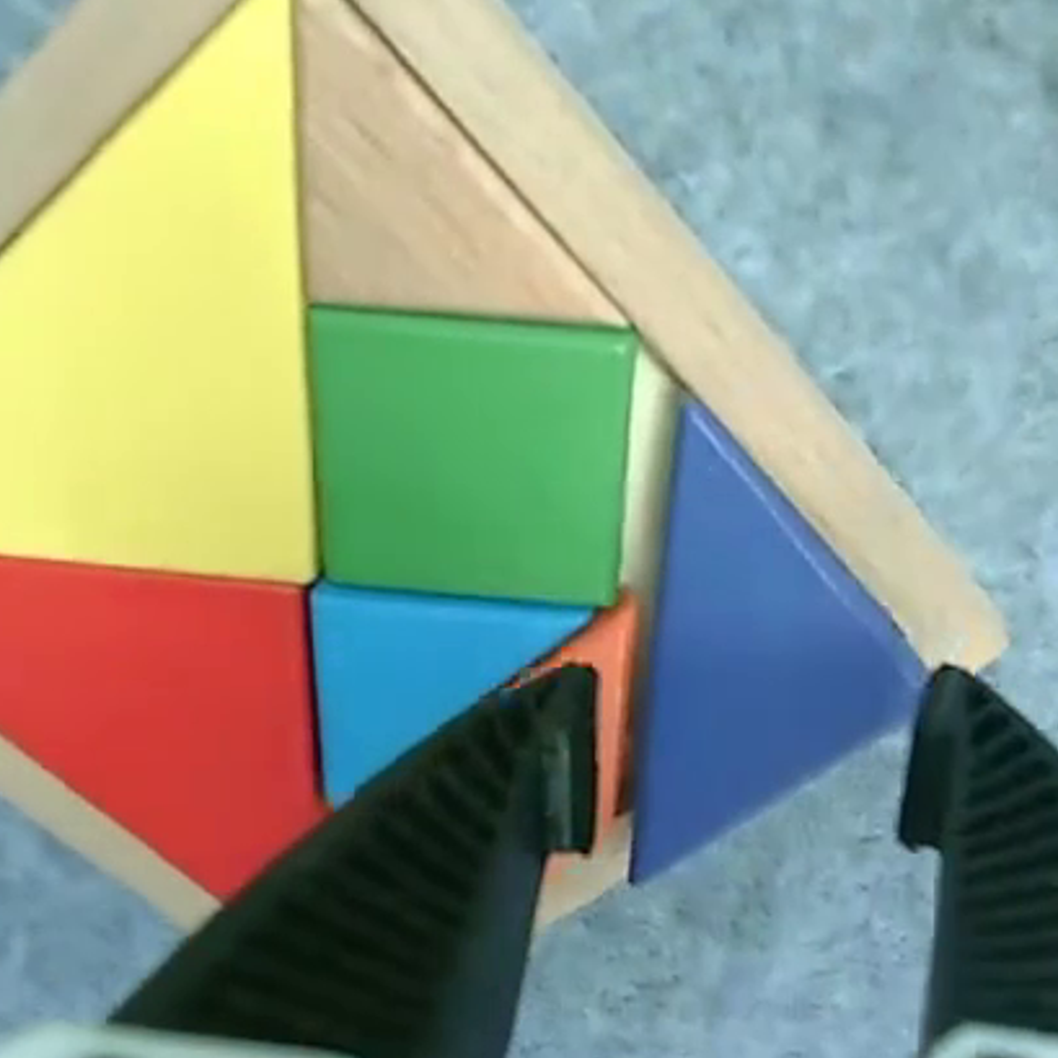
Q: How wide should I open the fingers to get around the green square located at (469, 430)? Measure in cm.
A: For the green square located at (469, 430), the width is 3.5cm.
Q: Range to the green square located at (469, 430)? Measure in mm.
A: Along the camera's viewing axis, the green square located at (469, 430) is 131mm out.
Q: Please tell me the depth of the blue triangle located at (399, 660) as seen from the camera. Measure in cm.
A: The blue triangle located at (399, 660) lies at roughly 14.5cm from the camera.
